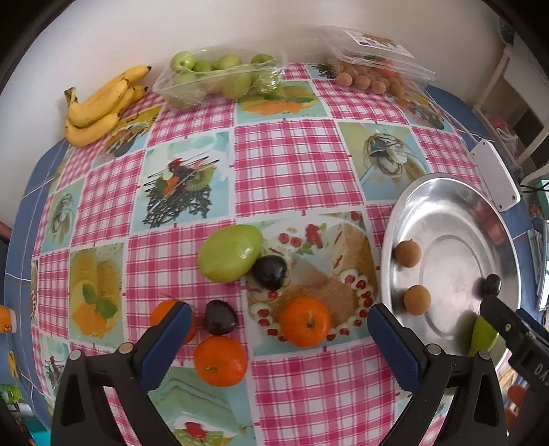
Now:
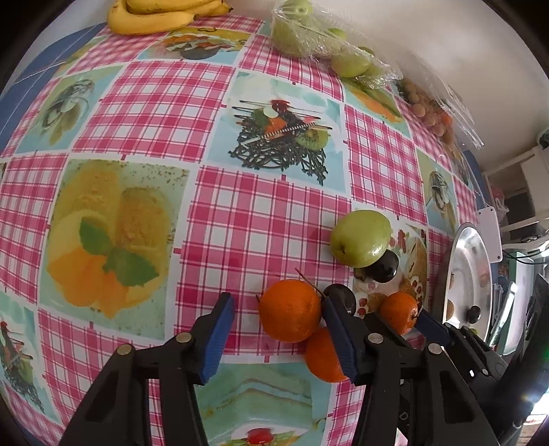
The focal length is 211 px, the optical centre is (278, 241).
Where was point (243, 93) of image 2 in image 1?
[150, 170]
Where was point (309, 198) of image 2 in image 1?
[195, 233]
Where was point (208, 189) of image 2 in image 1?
[134, 251]
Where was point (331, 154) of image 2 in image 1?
[217, 185]
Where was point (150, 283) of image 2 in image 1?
[115, 315]
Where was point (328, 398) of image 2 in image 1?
[248, 406]
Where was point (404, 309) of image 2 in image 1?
[297, 316]
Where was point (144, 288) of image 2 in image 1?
[112, 319]
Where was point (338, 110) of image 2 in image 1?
[227, 137]
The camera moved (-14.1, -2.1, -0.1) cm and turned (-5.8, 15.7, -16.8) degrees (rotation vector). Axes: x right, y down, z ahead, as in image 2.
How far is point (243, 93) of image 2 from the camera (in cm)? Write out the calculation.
In image 1: (150, 170)
Lens distortion: too large to triangulate
Depth ~ 15.7 cm
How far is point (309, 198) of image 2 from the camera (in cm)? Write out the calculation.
In image 1: (195, 233)
Lens distortion: small
With the camera's turn undone = (195, 233) rotated by (5.8, -15.7, 16.8) degrees = (128, 171)
Parallax in x = 128 - 309 = -181 px
Pixels from centre = 128 - 278 = -150 px
Depth = (focal length * move right - pixels from centre * move ahead) / parallax = (211 * (-14.1) - (-150) * (-0.1)) / (-181) = (-2975.1 - 15) / (-181) = -2990.1 / (-181) = 16.5 cm
